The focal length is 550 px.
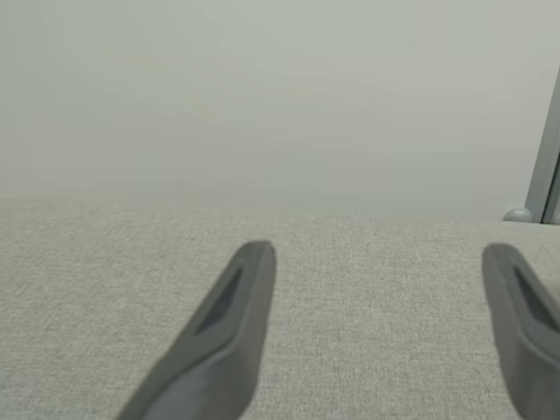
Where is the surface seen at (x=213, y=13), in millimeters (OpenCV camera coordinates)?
(-74, -231, 671)

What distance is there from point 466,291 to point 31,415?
0.23 meters

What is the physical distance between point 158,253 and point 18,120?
492 millimetres

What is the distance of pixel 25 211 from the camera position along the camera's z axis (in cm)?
46.3

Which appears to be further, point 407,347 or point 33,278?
point 33,278

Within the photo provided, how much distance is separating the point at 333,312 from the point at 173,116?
49.1 cm

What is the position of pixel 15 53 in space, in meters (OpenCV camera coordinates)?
(-0.315, -0.190, 0.738)

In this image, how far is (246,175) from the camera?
76.1 cm

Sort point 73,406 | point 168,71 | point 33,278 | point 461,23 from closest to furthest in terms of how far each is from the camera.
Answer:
1. point 73,406
2. point 33,278
3. point 461,23
4. point 168,71

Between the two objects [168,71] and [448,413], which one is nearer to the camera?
[448,413]

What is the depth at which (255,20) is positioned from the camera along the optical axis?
0.67 m

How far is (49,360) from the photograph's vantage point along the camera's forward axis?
0.953 feet

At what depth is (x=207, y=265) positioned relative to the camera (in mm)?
365

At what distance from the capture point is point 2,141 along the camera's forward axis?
2.618 ft

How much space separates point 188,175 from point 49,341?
1.596ft

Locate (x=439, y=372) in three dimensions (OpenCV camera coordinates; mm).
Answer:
(79, 82, 262)

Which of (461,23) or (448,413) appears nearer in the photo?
(448,413)

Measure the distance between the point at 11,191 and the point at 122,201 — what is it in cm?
42.4

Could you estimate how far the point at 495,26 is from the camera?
24.16 inches

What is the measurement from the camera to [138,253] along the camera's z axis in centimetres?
38.4

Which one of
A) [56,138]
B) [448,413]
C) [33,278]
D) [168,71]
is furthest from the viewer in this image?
[56,138]

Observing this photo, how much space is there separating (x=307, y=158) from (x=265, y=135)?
62 millimetres

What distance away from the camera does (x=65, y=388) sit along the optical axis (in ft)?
0.90
